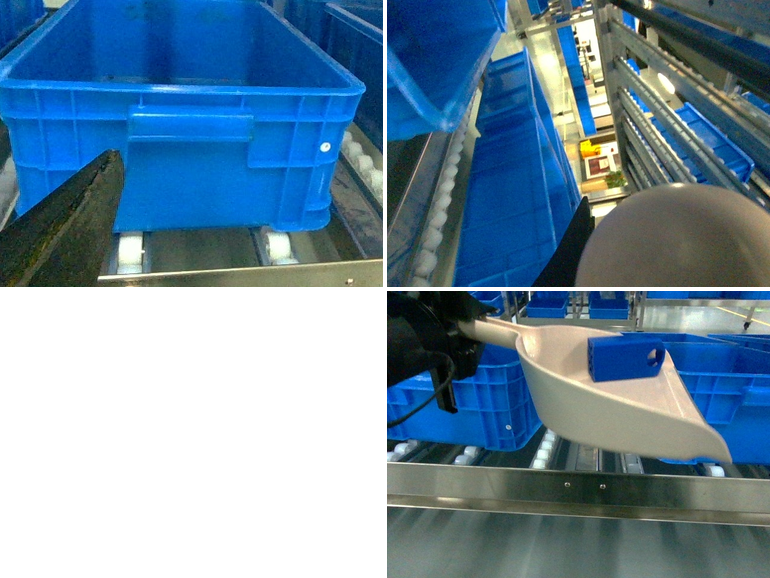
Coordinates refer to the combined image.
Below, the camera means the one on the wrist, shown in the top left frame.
Measured at the fingertips, my distance to the blue crate seen at (173, 110) is 22.8 centimetres.
